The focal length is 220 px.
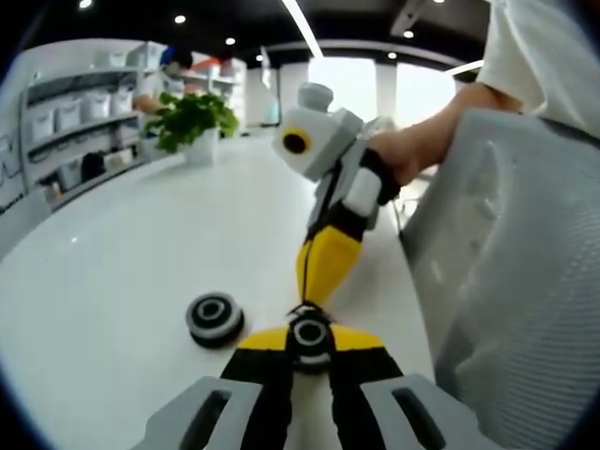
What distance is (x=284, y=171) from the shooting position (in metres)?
0.541

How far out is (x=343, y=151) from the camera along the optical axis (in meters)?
0.180

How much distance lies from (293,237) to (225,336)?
0.152m

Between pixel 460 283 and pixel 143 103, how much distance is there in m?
1.572

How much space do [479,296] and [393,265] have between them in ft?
0.314

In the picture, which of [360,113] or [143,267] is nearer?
[143,267]

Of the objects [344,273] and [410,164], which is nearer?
[344,273]

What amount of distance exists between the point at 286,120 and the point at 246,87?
5.272 m

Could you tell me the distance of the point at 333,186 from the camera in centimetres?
19.0

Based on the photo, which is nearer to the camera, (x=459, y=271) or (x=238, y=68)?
(x=459, y=271)

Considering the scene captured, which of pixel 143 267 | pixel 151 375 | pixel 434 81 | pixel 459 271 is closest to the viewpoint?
pixel 151 375

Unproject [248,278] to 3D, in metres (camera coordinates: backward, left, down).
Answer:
(-0.194, 0.048, 0.050)

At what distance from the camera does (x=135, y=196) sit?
454 millimetres

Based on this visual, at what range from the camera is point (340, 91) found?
4.224 metres

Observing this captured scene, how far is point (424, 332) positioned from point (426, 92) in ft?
18.343

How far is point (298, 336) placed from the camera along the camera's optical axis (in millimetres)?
117

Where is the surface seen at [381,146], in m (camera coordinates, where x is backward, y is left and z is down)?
(-0.198, -0.082, -0.079)

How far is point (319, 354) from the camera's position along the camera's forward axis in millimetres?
109

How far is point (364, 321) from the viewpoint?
0.479 feet

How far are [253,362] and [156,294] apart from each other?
0.516 feet

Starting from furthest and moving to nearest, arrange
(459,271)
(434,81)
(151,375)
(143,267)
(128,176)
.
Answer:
1. (434,81)
2. (128,176)
3. (143,267)
4. (459,271)
5. (151,375)

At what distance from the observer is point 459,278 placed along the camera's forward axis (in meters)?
0.149

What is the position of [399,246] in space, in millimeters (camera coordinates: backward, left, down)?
(-232, -115, 25)
